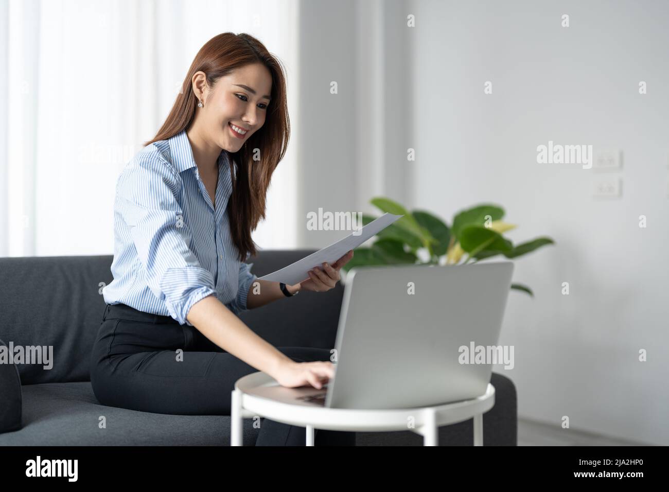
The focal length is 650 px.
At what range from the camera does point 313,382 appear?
40.3 inches

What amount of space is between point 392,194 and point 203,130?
7.77ft

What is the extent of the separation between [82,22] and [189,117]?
1.46m

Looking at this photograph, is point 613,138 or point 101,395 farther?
point 613,138

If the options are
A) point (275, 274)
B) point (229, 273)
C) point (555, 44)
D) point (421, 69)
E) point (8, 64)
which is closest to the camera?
point (275, 274)

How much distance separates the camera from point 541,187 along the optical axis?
3.08 m

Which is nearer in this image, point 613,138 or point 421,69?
point 613,138

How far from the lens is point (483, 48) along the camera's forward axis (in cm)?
340

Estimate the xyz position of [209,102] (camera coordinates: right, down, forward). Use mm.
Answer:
(-302, -348, 1565)

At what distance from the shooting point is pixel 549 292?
305cm

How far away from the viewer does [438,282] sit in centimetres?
97

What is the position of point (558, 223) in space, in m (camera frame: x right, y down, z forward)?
(1.04, -0.11, 3.02)

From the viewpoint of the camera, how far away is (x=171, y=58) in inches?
119

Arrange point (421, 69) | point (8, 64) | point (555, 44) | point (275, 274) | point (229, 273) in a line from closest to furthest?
point (275, 274)
point (229, 273)
point (8, 64)
point (555, 44)
point (421, 69)

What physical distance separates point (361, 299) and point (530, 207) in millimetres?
2435

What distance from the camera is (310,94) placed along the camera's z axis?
367cm

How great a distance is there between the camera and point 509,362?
10.6 ft

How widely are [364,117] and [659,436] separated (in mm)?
2291

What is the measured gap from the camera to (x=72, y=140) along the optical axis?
2688mm

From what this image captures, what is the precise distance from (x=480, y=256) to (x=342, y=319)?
1.98 m

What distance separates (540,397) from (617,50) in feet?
5.29

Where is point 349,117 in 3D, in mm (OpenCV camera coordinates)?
(87, -765, 3857)

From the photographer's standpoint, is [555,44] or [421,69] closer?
[555,44]
